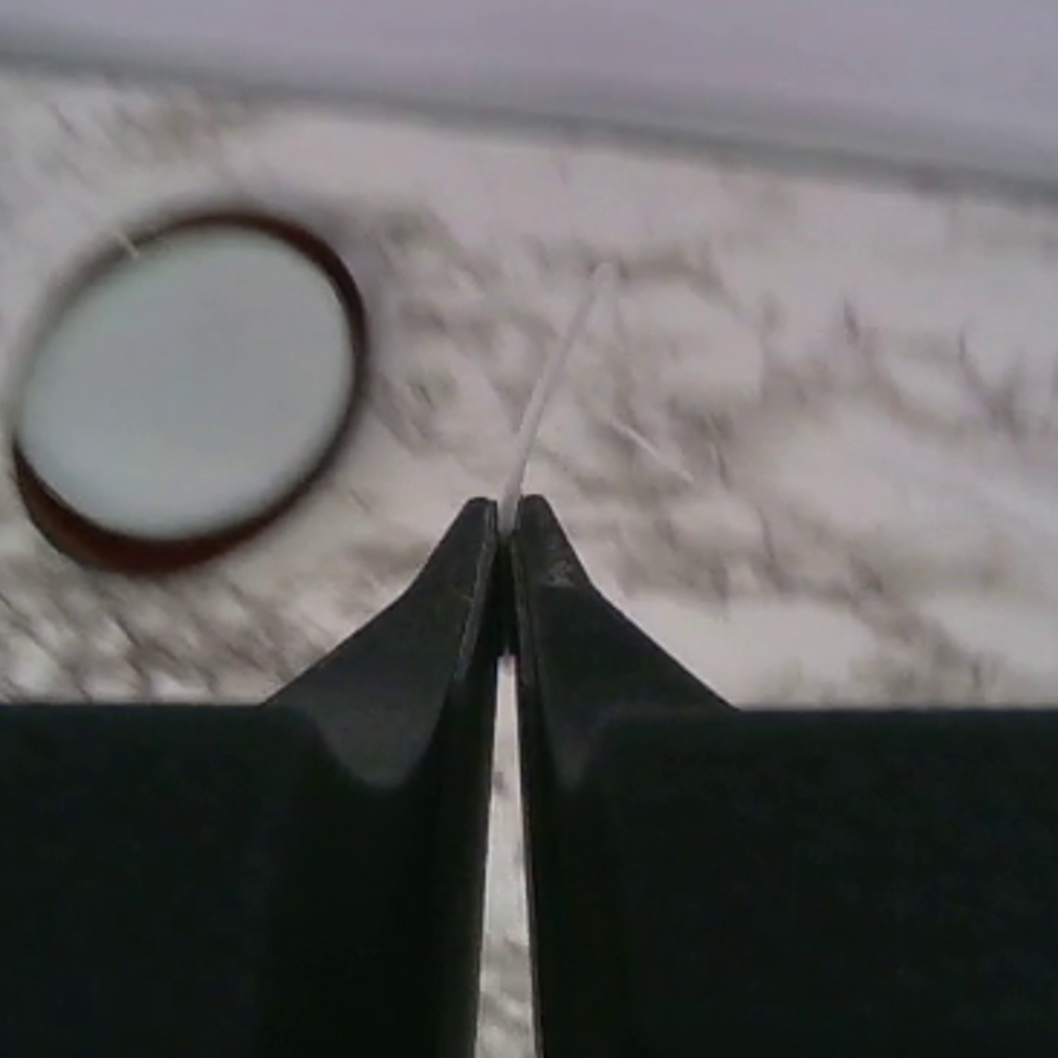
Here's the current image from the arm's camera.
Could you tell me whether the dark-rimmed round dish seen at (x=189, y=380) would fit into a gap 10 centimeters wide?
No

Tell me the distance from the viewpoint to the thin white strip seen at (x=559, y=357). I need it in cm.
55.8 centimeters

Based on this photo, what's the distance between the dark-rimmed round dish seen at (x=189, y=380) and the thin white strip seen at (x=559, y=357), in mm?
190 millimeters

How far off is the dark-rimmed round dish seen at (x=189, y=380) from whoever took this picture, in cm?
58.1 centimeters

